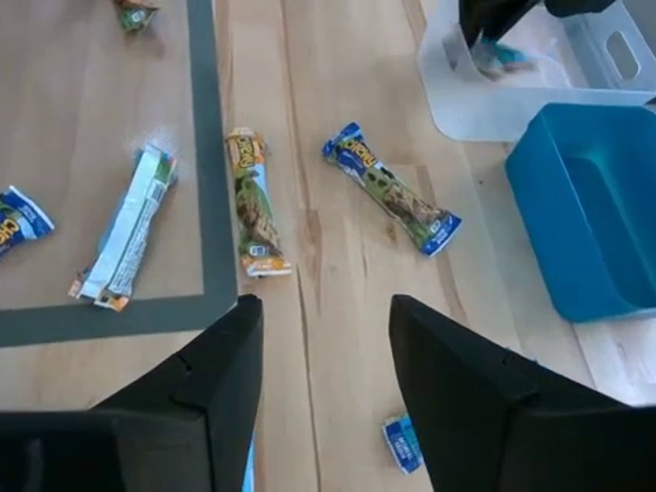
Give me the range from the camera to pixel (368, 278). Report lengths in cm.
35.9 cm
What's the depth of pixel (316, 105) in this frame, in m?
0.422 m
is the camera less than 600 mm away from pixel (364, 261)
yes
